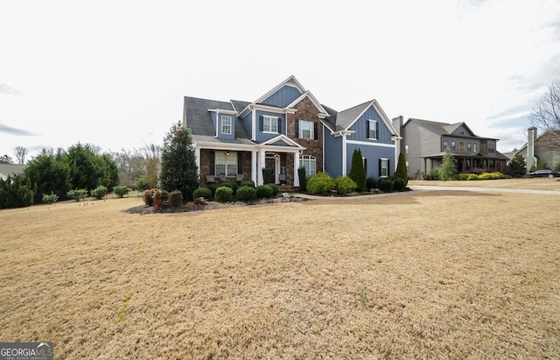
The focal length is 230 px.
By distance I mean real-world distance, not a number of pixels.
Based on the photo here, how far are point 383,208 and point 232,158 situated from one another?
36.0 ft

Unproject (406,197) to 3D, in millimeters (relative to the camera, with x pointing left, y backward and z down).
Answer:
(-7779, -13859, 1077)

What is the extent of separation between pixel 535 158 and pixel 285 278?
58039 mm

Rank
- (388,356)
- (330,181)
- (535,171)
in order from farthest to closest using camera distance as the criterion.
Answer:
(535,171), (330,181), (388,356)

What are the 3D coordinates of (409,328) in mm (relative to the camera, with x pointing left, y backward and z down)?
(-1489, -2600, 1717)

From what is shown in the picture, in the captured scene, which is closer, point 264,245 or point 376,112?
point 264,245

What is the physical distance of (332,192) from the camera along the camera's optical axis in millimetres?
15719

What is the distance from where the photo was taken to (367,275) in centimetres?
375

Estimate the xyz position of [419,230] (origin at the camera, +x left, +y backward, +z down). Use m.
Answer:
(-3.83, -6.18, 1.39)

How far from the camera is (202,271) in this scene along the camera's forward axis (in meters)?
3.88

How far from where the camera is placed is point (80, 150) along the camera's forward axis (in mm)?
21281

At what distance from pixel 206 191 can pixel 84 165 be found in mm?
16490

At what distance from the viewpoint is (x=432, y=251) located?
4738 mm

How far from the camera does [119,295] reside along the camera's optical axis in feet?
10.7

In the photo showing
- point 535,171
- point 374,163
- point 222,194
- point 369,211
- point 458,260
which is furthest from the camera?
point 535,171

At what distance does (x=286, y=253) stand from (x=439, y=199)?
11.6m

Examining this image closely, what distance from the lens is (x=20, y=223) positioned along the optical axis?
26.2ft

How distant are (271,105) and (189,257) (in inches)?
612

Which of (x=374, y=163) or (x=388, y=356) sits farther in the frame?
(x=374, y=163)

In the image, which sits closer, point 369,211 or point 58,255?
point 58,255

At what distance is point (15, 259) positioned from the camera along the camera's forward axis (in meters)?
4.65

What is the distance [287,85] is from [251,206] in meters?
12.4

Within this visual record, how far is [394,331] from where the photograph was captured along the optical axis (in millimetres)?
2559
